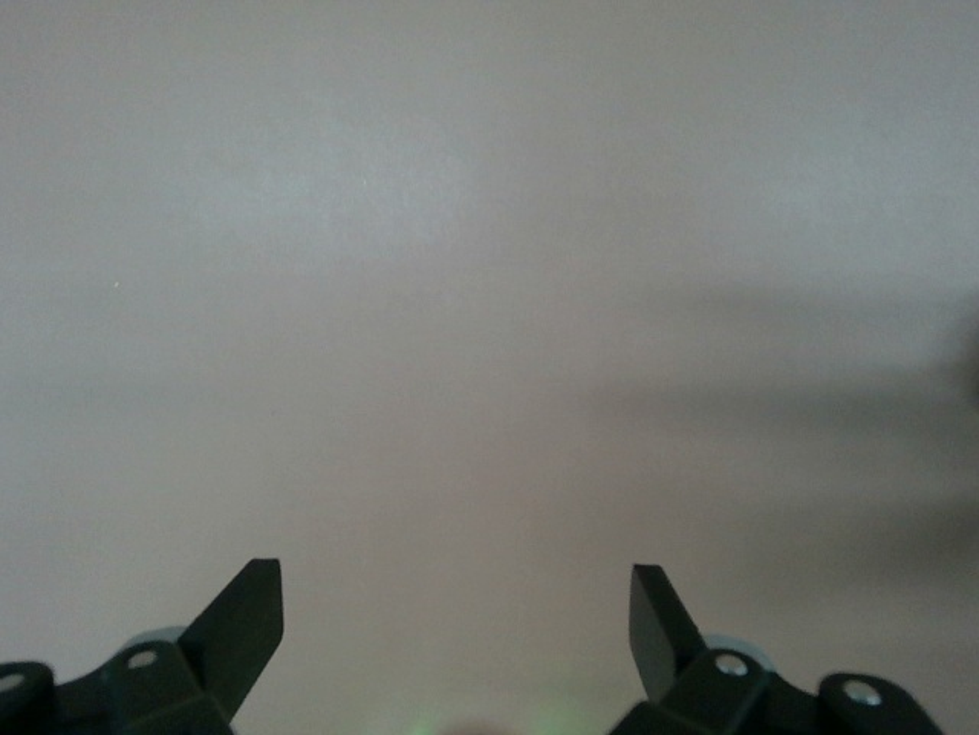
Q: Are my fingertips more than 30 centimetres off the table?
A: Yep
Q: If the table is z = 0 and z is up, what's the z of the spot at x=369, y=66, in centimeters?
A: It's 0.0 centimetres up.
